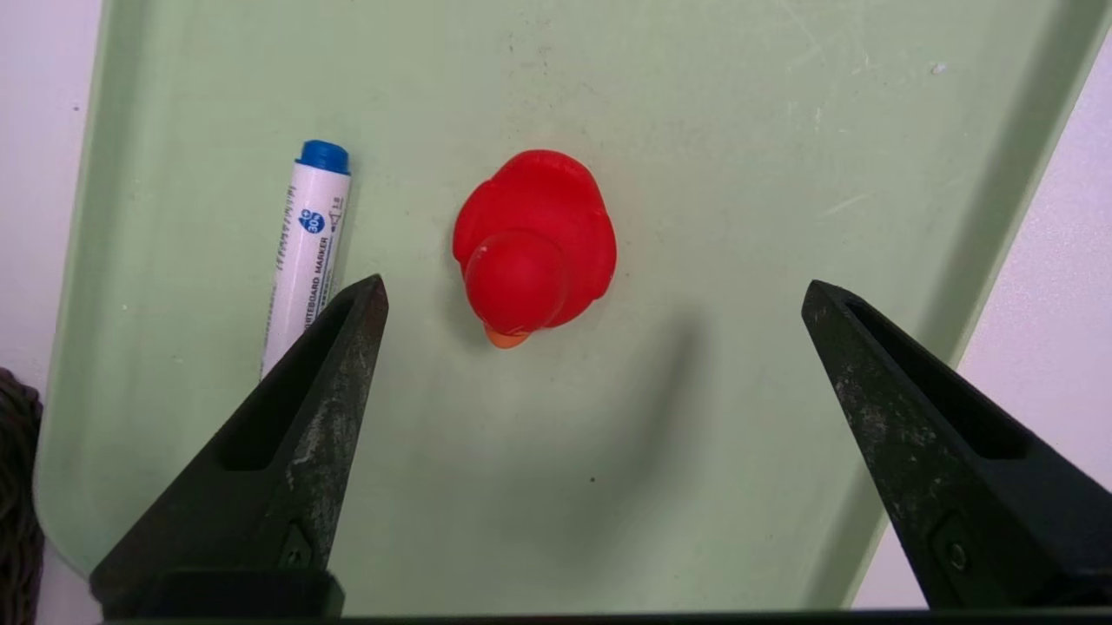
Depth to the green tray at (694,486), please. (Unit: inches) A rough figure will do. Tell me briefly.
The depth of the green tray at (694,486) is 7 in.

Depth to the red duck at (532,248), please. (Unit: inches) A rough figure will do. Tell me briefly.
The depth of the red duck at (532,248) is 5 in.

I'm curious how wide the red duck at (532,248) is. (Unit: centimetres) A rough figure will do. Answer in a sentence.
A gripper closing on the red duck at (532,248) needs an opening of about 4 cm.

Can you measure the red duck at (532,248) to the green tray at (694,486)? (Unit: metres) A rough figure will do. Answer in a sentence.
Taking depth into account, the red duck at (532,248) and the green tray at (694,486) are 0.10 m apart.

